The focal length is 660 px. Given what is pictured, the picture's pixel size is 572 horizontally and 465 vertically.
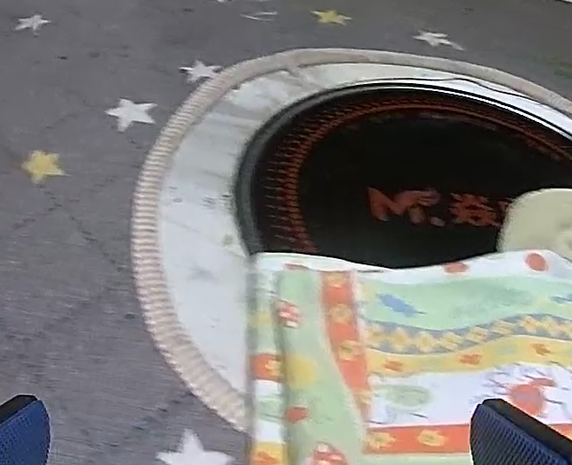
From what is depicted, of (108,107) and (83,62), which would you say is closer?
(108,107)

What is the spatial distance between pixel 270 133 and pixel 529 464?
256mm

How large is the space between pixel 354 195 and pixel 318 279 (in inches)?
3.20

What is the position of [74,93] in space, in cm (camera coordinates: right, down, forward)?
(-11.6, -7.7, 34.4)

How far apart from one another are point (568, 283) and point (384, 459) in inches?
4.74

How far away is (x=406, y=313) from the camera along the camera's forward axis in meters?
0.234

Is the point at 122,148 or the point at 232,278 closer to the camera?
the point at 232,278

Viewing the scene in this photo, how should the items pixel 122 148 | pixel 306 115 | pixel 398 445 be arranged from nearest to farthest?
pixel 398 445, pixel 122 148, pixel 306 115

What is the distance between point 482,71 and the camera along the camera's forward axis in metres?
0.422

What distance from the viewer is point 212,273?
0.856 ft

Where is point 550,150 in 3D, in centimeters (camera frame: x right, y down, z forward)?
(15.9, -4.9, 37.1)

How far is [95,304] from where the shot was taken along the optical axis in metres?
0.237

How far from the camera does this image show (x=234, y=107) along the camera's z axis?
35.3 cm

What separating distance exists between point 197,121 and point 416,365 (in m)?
0.182

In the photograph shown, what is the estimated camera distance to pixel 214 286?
0.255 metres

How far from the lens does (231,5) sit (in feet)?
1.486

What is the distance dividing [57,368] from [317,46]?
28.3 cm

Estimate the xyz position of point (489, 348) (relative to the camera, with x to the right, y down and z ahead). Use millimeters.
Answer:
(73, 41, 224)

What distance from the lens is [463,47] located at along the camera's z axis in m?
0.449

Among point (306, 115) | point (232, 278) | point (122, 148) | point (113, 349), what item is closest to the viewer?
point (113, 349)

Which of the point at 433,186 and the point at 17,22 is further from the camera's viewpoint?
the point at 17,22

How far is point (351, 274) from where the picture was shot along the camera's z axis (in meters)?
0.243

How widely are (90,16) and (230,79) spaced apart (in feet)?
0.418
